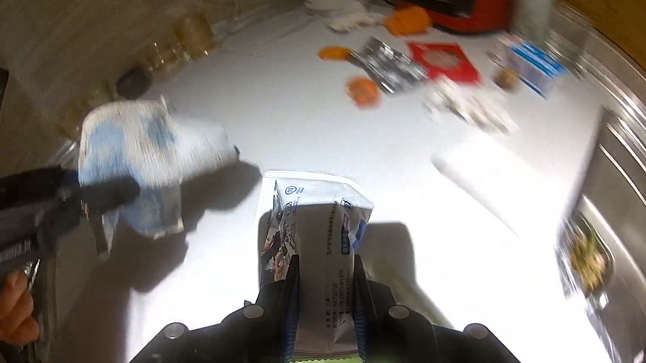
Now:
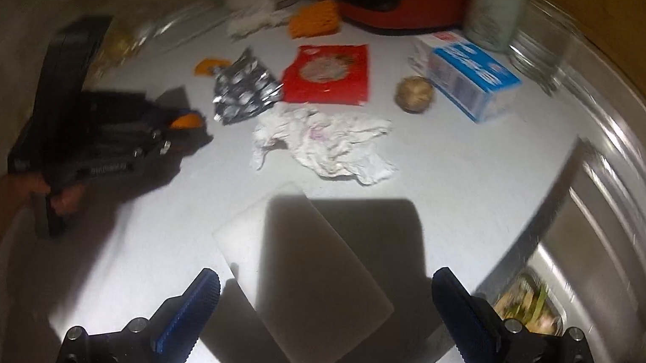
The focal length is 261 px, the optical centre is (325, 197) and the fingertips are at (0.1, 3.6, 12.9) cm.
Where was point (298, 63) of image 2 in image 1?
[417, 54]
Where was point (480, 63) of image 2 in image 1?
[540, 57]
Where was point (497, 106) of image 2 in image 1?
[557, 87]
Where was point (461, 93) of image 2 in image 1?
[533, 79]
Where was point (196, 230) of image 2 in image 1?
[411, 162]
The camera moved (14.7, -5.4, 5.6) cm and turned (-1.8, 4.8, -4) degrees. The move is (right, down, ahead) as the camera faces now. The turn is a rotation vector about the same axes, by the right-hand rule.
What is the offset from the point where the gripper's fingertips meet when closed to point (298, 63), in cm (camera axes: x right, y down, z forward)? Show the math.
Same point in image 1: (417, 54)
Lens distortion: too large to triangulate
Depth by eye ≈ 25.8 cm
Right of the camera ≈ -3.0 cm
Down from the camera ≈ -14.7 cm
Offset = (right, down, depth) - fingertips = (-3.0, -14.7, 25.8) - (0.1, 3.6, 12.9) = (-3.1, -18.3, 12.9) cm
Between the fingers? no
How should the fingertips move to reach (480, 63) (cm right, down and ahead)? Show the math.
Same point in image 1: (540, 57)
Lens distortion: too large to triangulate
Depth by eye ≈ 19.3 cm
Right of the camera ≈ 14.8 cm
Down from the camera ≈ -12.8 cm
Offset = (right, down, depth) - fingertips = (14.8, -12.8, 19.3) - (0.1, 3.6, 12.9) = (14.7, -16.4, 6.4) cm
Between the fingers? no
